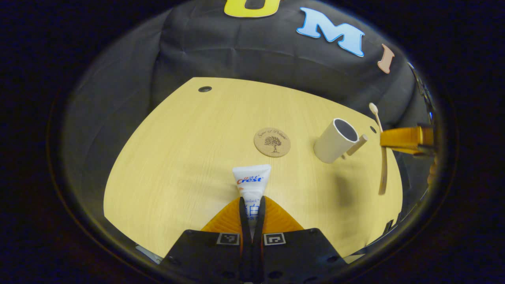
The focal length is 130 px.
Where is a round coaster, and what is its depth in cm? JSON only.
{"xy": [272, 142], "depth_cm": 34.6}
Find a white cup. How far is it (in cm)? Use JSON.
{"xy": [339, 137], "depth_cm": 25.0}
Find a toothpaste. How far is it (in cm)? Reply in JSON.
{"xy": [251, 176], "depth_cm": 15.0}
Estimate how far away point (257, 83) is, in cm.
59.7
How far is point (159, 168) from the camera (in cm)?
24.6
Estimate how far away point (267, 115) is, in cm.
42.5
